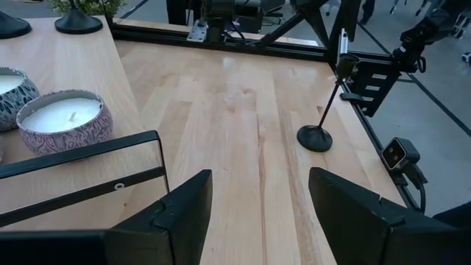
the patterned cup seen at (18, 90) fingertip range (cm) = 22.4
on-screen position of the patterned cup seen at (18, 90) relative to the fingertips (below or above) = above
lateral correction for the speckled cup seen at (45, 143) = left
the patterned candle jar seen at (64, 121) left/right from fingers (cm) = left: 14.5
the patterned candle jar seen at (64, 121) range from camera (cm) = 18.3
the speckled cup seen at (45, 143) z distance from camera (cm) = 16.7
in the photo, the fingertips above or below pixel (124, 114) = below
